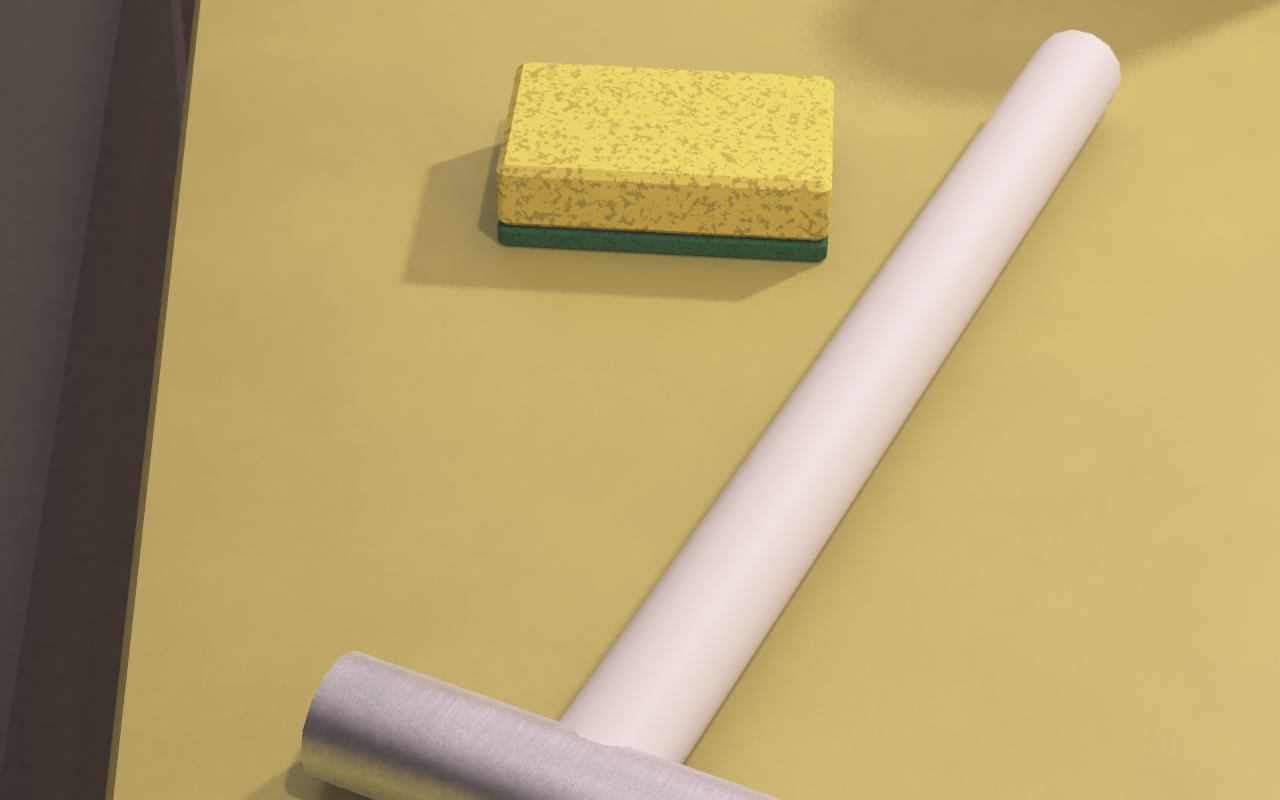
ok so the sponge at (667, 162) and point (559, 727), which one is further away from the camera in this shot The sponge at (667, 162).
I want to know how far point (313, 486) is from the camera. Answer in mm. Around 619mm.
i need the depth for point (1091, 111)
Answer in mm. Around 724mm.
